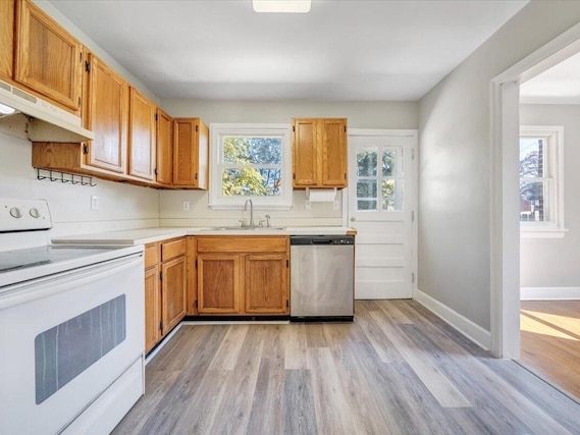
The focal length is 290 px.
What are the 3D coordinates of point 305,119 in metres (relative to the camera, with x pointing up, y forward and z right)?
(1.07, 3.14, 0.17)

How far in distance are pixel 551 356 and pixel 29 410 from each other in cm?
300

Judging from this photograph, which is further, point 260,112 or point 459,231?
point 260,112

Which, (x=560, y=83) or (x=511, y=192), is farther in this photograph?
(x=560, y=83)

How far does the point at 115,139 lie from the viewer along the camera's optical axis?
2.06 metres

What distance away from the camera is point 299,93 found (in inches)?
127

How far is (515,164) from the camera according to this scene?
2.05 metres

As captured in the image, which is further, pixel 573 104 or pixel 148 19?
pixel 573 104

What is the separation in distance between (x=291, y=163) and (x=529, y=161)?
3.02 meters

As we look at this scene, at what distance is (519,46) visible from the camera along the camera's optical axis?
191 centimetres

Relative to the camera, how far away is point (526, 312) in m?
3.00

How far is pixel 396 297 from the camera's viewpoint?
353cm

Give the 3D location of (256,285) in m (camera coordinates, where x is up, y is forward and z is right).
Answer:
(-0.66, 2.79, -0.32)

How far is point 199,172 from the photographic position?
3.13 metres

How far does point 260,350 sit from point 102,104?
206cm

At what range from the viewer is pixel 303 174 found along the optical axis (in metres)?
3.16

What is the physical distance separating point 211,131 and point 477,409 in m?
3.41

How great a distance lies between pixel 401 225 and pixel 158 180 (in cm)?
278

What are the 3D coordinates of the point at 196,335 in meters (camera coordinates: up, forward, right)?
(-1.02, 2.50, -0.81)

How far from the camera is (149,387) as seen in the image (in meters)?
1.76

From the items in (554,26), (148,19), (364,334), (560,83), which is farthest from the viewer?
(560,83)

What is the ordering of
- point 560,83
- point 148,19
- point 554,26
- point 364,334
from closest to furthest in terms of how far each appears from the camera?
point 554,26, point 148,19, point 364,334, point 560,83

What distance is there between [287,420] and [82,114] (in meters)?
2.09
